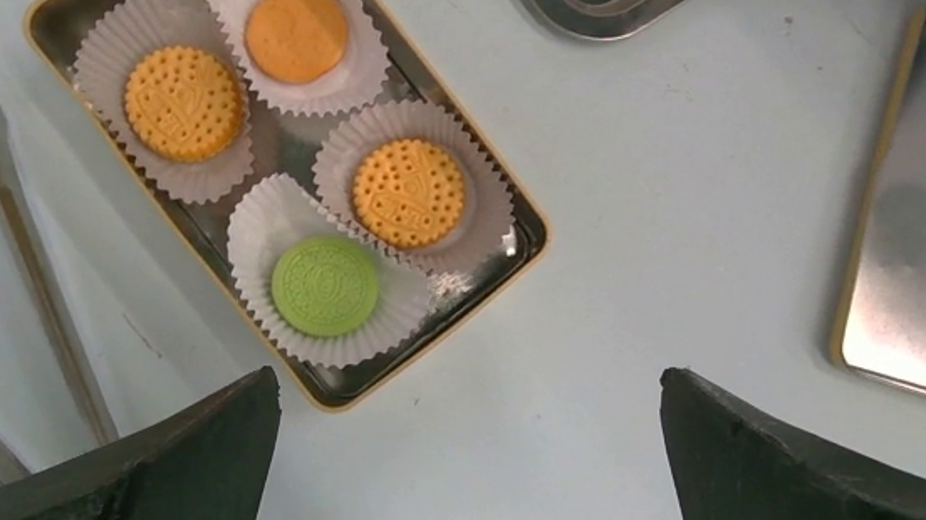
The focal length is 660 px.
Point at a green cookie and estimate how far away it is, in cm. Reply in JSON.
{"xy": [326, 284], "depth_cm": 27.8}
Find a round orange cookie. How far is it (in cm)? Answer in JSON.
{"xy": [408, 183], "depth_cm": 28.5}
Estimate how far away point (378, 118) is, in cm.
27.5
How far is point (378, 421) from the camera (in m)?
0.295
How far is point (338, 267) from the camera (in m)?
0.280
